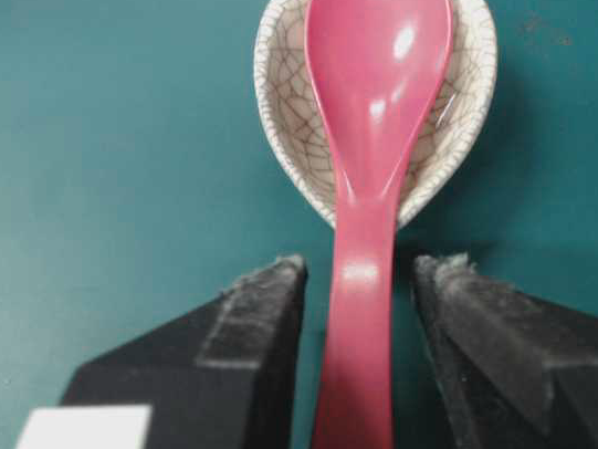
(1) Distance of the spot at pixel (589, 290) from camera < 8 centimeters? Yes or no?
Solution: no
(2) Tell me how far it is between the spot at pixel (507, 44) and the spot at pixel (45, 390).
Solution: Roughly 16.2 centimeters in a straight line.
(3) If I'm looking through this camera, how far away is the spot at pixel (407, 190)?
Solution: I'd estimate 18.4 centimeters.
